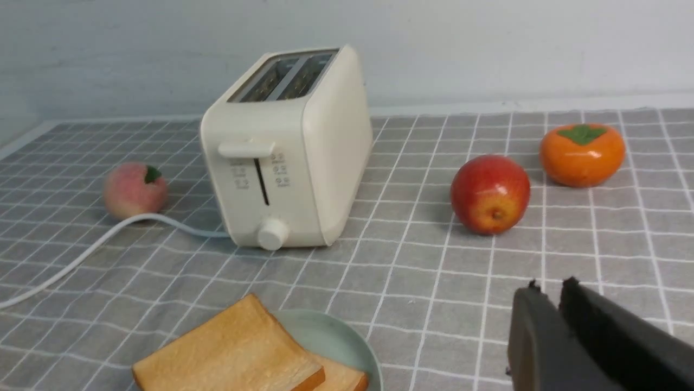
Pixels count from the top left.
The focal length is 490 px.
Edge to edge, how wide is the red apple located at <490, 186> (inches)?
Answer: Around 3.1 in, I'd say.
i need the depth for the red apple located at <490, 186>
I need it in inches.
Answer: Estimated at 19.3 in.
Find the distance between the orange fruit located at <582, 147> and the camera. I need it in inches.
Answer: 21.4 in from the camera.
